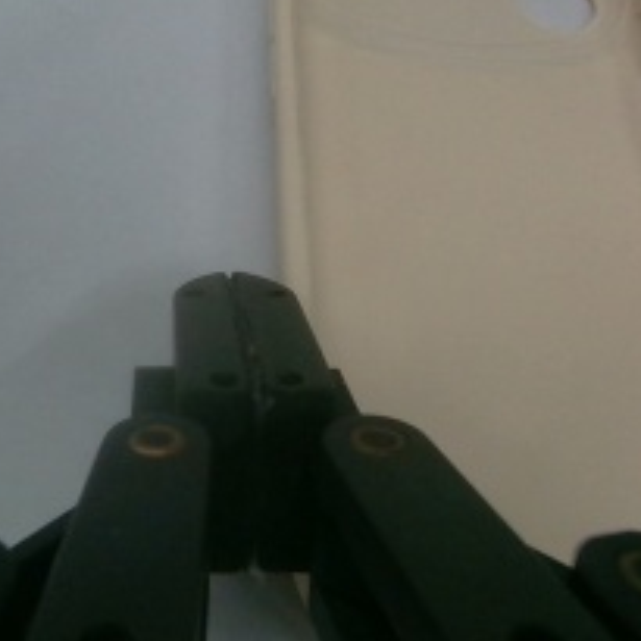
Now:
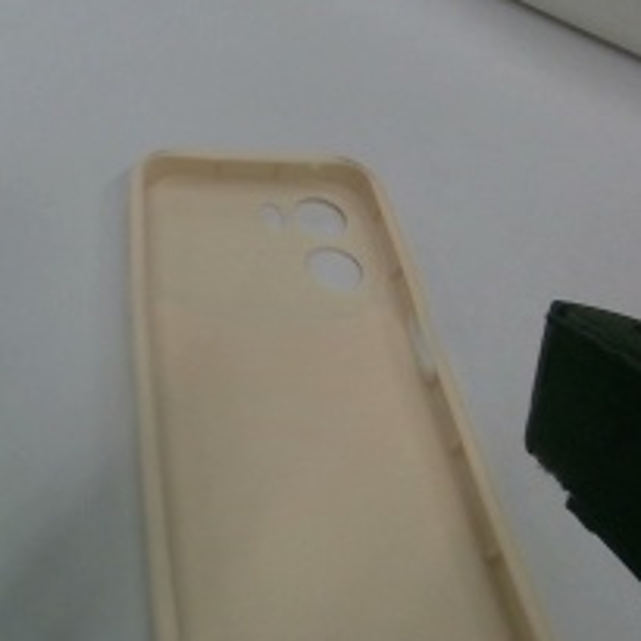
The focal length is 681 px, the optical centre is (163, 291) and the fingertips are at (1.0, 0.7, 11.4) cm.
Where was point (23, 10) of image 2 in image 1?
out of view
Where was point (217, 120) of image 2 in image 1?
out of view
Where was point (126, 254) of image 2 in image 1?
out of view
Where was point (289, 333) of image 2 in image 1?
[489, 83]
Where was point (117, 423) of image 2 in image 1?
[250, 185]
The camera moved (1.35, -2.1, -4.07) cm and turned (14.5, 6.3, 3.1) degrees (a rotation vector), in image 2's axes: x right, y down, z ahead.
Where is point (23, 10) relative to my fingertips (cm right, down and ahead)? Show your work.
Same point in image 1: out of view, so can't triangulate
Estimated depth ≈ 27.3 cm
Right of the camera = (x − centre x) × depth ÷ focal length = (23 − 163) × 27.3 ÷ 681 = -5.6 cm
Down from the camera = (y − centre y) × depth ÷ focal length = (10 − 291) × 27.3 ÷ 681 = -11.3 cm
Offset = (right, down, depth) − fingertips = (-5.6, -11.3, 27.3) − (1.0, 0.7, 11.4) = (-6.6, -12.0, 15.9) cm
If I closed now, would that point be between the fingertips? no
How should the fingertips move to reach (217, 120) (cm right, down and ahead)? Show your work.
Same point in image 1: out of view, so can't triangulate
Estimated depth ≈ 24.7 cm
Right of the camera = (x − centre x) × depth ÷ focal length = (217 − 163) × 24.7 ÷ 681 = 2.0 cm
Down from the camera = (y − centre y) × depth ÷ focal length = (120 − 291) × 24.7 ÷ 681 = -6.2 cm
Offset = (right, down, depth) − fingertips = (2.0, -6.2, 24.7) − (1.0, 0.7, 11.4) = (1.0, -6.9, 13.3) cm
If I closed now, would that point be between the fingertips? no
